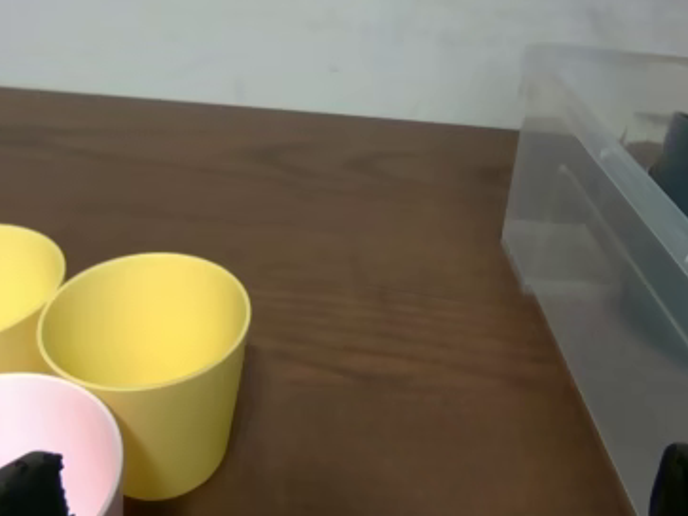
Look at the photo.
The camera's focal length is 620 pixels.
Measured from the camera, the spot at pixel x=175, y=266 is 27 cm away.
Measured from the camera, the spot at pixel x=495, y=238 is 46 cm away.
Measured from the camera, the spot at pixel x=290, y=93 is 60 cm away.
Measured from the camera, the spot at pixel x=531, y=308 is 39 cm away.
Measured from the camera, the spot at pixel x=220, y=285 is 26 cm away.
